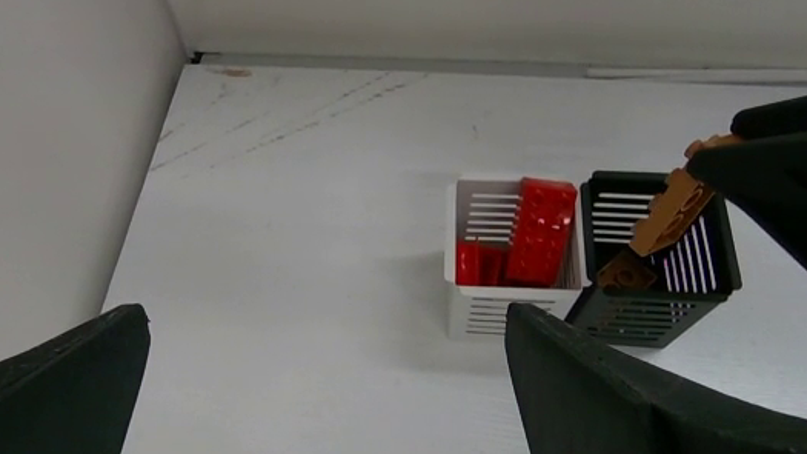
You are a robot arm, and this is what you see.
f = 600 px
(1) If the gripper's fingertips can travel only 30 inches, is the black slatted bin @ (x=698, y=276) within reach? Yes or no?
Solution: yes
(2) From the viewpoint of the camera, is the black slatted bin @ (x=698, y=276) to the right or left of the white bin @ (x=483, y=203)?
Solution: right
(3) Relative to the photo, should the white bin @ (x=483, y=203) be pushed down or up so it arrives at the black slatted bin @ (x=698, y=276)?
Solution: down
